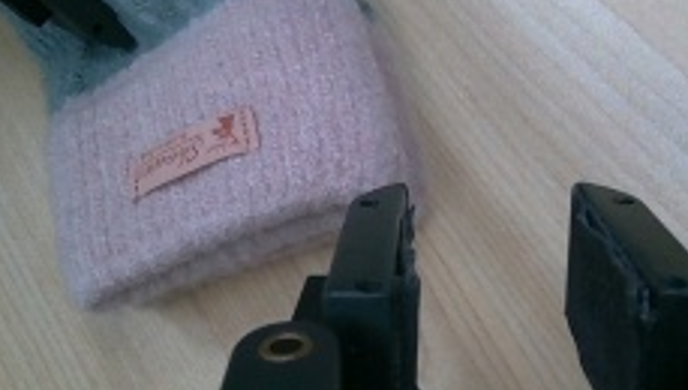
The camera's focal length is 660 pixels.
Can you tell me whether the spot at 151,361 or the spot at 677,340 is closer to the camera? Answer in a sentence.
Answer:
Of the spot at 151,361 and the spot at 677,340, nearest the camera position is the spot at 677,340.
Can you tell me whether the spot at 40,229 or the spot at 217,85 is closer to the camera? Answer in a sentence.
Answer:
Of the spot at 40,229 and the spot at 217,85, nearest the camera position is the spot at 217,85.
Depth to the spot at 250,40, please. No need to be exact. Answer in a sentence.
Answer:
Measured from the camera, the spot at 250,40 is 16 cm away.
Measure the spot at 677,340 to the spot at 40,229, straight line. No need to be exact. Answer in a sentence.
Answer:
The real-world distance between the spot at 677,340 and the spot at 40,229 is approximately 17 cm.
How far off is the spot at 49,112 from the spot at 344,64? No need to be exact. Answer in a sentence.
Answer:
The Euclidean distance from the spot at 344,64 to the spot at 49,112 measures 8 cm.
what depth is the spot at 49,112 at
No need to be exact. Answer in a sentence.
Answer:
In this image, the depth of the spot at 49,112 is roughly 18 cm.
Tell me the distance from the viewpoint to the spot at 344,64. No need to be exact. Answer in a sentence.
Answer:
The range from the camera to the spot at 344,64 is 16 cm.
